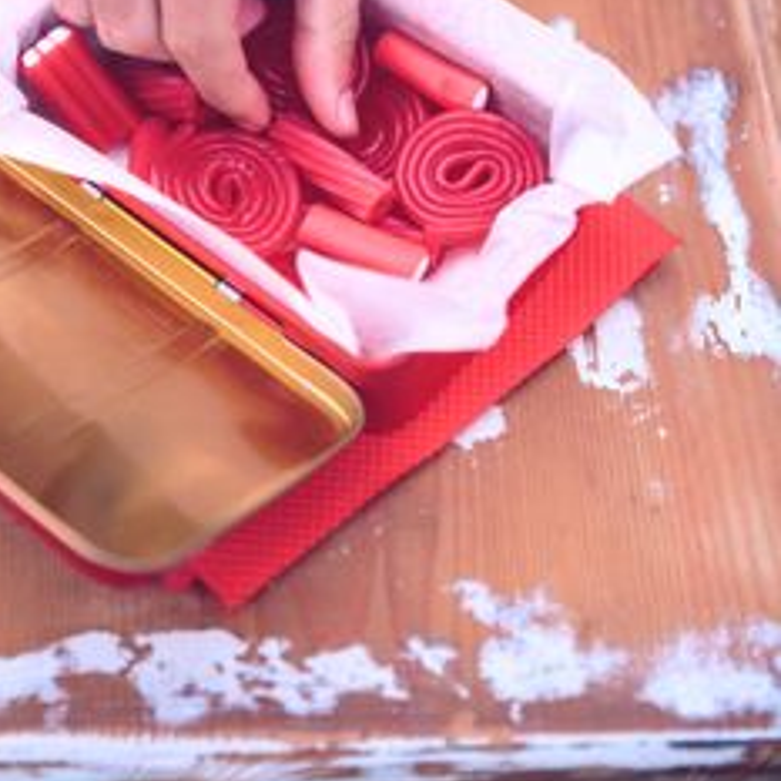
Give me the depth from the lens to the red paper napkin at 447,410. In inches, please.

25.7 in

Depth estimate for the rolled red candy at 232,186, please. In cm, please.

66.7 cm

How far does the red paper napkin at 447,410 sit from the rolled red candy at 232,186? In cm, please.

7.8 cm

